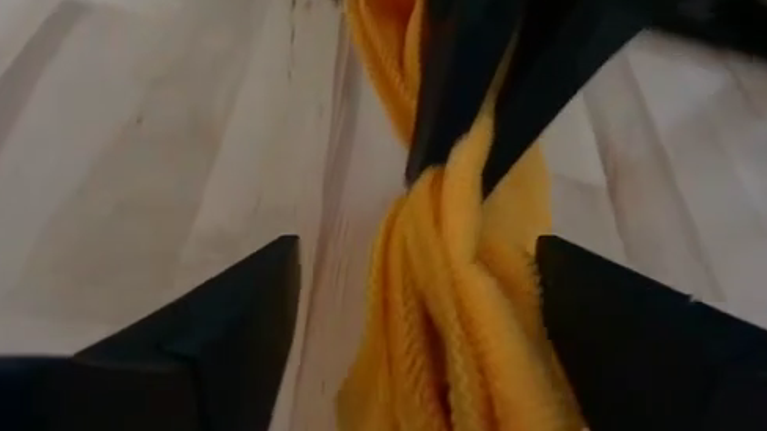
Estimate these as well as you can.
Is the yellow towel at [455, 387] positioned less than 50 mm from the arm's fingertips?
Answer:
Yes
